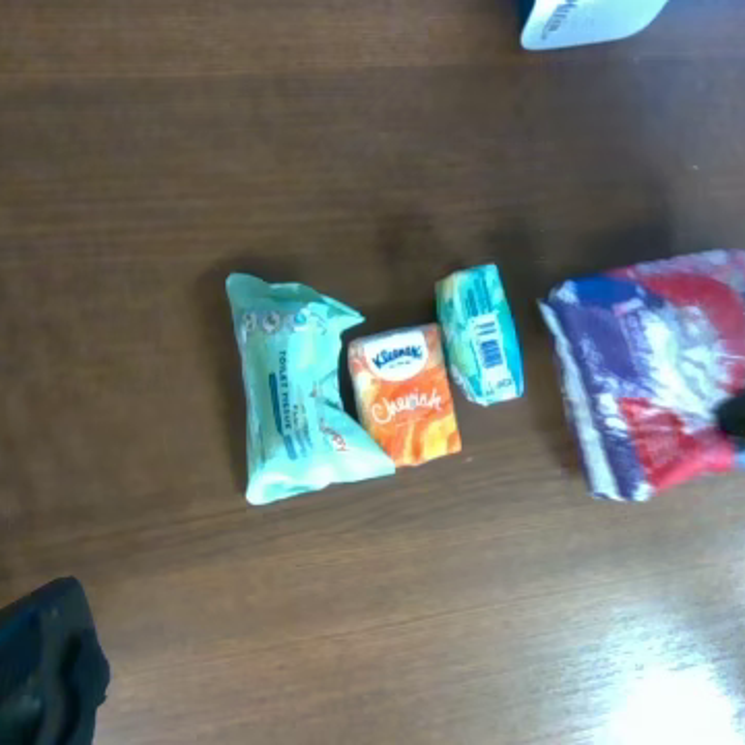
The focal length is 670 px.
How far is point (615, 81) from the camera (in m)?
0.431
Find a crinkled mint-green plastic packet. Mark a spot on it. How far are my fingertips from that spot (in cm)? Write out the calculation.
Where the fingertips would meet: pixel (424, 611), depth ≈ 9.5 cm
Crinkled mint-green plastic packet: pixel (315, 452), depth ≈ 35.6 cm
Ahead = object depth - fingertip depth = 35.6 - 9.5 = 26.1 cm
Right of the fingertips ≈ -6.0 cm
Down from the fingertips ≈ 0.8 cm
Distance = sqrt(ahead^2 + right^2 + down^2) = sqrt(26.1^2 + (-6.0)^2 + 0.8^2) = 26.8 cm
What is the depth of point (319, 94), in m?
0.393
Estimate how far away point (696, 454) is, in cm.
38.3
